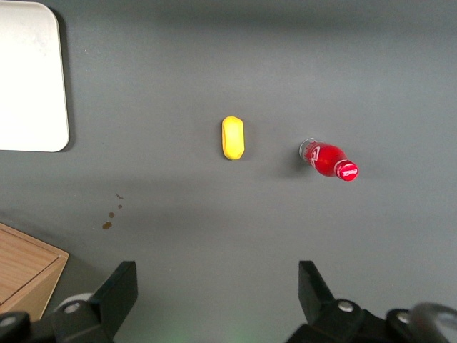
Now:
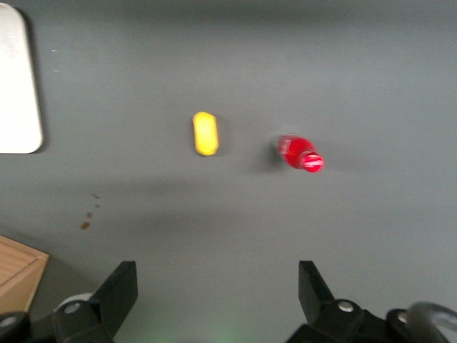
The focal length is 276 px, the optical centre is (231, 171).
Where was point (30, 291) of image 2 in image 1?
[50, 289]
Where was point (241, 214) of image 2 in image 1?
[264, 218]
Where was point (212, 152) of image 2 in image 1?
[239, 156]
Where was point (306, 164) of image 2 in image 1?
[343, 173]
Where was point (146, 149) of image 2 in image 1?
[172, 151]
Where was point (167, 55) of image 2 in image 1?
[198, 58]
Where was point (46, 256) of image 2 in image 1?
[67, 254]
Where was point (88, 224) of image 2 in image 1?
[109, 224]
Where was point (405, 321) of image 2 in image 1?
on the gripper
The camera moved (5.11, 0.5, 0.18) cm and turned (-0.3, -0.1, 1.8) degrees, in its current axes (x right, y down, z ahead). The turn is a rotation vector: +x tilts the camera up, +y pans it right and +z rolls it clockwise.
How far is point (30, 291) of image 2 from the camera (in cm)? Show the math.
Match in image 1: (50, 289)
Lens distortion: small
Without the rotation = (50, 289) rotated by (0.3, 0.1, -1.8) degrees = (55, 293)
Parallax in x = 55 - 30 = 25 px
Pixels from centre = 55 - 231 = -176 px
Depth = (focal length * move right - pixels from centre * move ahead) / parallax = (276 * 5.11 - (-176) * 0.18) / 25 = (1410.36 - (-31.68)) / 25 = 1442.04 / 25 = 57.7 cm
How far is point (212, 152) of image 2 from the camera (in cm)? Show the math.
Match in image 1: (239, 156)
Lens distortion: small
Without the rotation = (239, 156) rotated by (0.3, 0.1, -1.8) degrees = (239, 154)
Parallax in x = 239 - 212 = 27 px
Pixels from centre = 239 - 231 = 8 px
Depth = (focal length * move right - pixels from centre * move ahead) / parallax = (276 * 5.11 - 8 * 0.18) / 27 = (1410.36 - 1.44) / 27 = 1408.92 / 27 = 52.2 cm
